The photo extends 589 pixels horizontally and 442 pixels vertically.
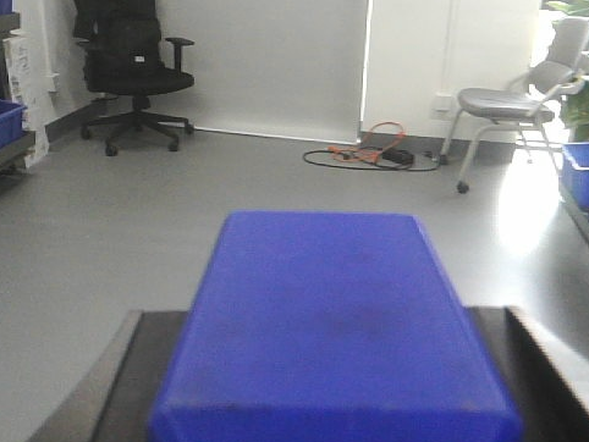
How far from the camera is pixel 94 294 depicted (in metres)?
1.98

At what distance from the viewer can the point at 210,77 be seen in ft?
11.32

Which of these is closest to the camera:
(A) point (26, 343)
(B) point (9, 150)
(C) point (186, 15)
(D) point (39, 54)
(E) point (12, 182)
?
(A) point (26, 343)

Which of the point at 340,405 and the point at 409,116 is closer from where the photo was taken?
the point at 340,405

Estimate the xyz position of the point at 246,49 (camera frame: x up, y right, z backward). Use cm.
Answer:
(95.9, -26.9, -334.0)

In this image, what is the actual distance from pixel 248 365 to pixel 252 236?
3.3cm

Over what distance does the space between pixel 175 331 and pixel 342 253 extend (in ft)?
0.10

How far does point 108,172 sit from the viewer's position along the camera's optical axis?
2.94 m

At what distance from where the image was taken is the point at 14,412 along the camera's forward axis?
1.52m

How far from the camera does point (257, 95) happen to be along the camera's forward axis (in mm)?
3422

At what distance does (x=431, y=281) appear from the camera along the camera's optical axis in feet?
0.30

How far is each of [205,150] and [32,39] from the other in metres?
0.99

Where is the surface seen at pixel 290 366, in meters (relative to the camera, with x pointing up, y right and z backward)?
(-0.018, 0.000, -0.076)

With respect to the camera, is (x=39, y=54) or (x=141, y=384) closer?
(x=141, y=384)

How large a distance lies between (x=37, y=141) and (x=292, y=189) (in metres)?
1.30

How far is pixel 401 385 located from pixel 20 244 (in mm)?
2420

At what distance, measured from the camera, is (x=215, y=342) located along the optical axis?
0.08 meters

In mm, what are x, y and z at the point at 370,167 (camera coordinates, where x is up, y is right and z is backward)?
(275, 394, -3089)

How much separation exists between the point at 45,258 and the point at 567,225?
6.708 ft

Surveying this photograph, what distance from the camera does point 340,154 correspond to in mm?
3253

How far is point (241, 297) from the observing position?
8.9 centimetres

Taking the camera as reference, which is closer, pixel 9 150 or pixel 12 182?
pixel 9 150

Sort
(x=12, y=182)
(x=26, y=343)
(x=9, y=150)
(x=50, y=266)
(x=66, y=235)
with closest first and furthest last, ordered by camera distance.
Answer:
(x=26, y=343)
(x=50, y=266)
(x=66, y=235)
(x=9, y=150)
(x=12, y=182)
